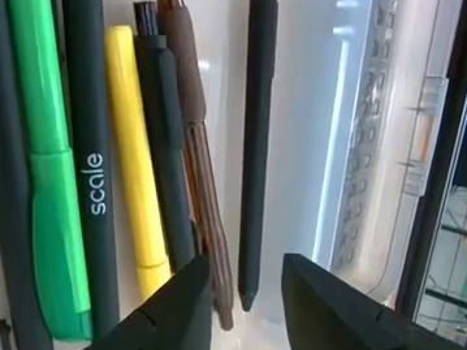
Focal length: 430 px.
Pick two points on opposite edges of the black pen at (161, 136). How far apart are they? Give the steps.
Physical span ≈ 1.1 cm
Edge pixels: (149, 138), (182, 133)
Apparent span = √((182 - 149)² + (138 - 133)²) = 33 px
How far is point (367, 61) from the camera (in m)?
0.24
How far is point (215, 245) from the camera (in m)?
0.16
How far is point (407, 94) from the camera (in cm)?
26.8
